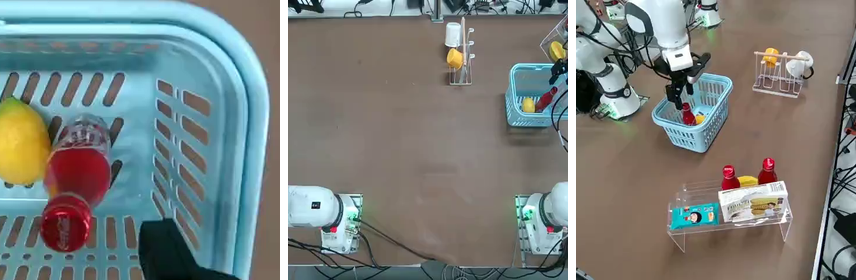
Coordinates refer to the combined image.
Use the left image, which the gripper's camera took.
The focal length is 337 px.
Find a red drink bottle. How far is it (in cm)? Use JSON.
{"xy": [71, 175], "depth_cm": 22.4}
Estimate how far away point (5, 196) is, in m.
0.378
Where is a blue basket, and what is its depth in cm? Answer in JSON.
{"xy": [245, 126], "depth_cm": 17.3}
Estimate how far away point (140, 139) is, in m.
0.357
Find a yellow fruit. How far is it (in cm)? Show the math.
Pixel: (17, 141)
Edges: (11, 184), (23, 101)
Size in pixels = √((23 − 11)² + (184 − 101)²) = 84 px
Real size ≈ 8.0 cm
Distance from the camera = focal length × real size / size in pixels = 337 × 8.0 / 84 = 32.1 cm
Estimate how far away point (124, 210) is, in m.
0.368
